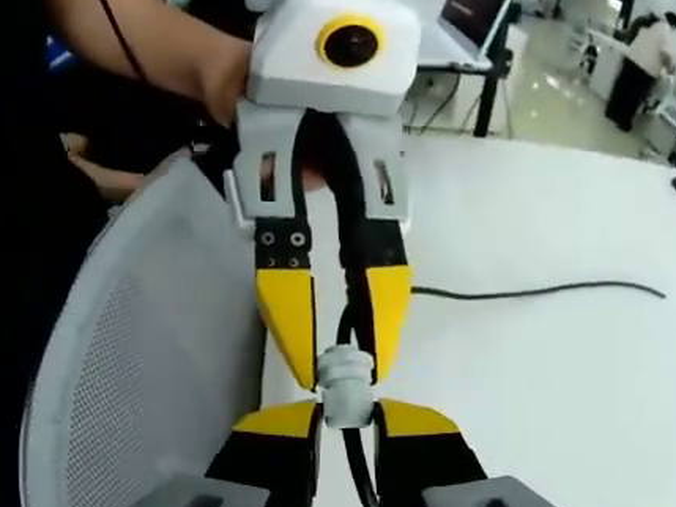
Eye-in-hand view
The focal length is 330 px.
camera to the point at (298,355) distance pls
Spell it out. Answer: One hundred nineteen millimetres
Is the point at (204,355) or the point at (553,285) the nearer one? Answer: The point at (204,355)
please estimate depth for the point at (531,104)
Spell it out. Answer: Two thousand four hundred twenty-one millimetres
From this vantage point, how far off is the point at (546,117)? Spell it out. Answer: Two thousand two hundred eighty-eight millimetres
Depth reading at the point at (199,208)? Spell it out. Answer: Three hundred eight millimetres
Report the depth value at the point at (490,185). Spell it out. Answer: Four hundred seventy-six millimetres
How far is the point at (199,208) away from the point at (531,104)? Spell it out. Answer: Three thousand one hundred ten millimetres
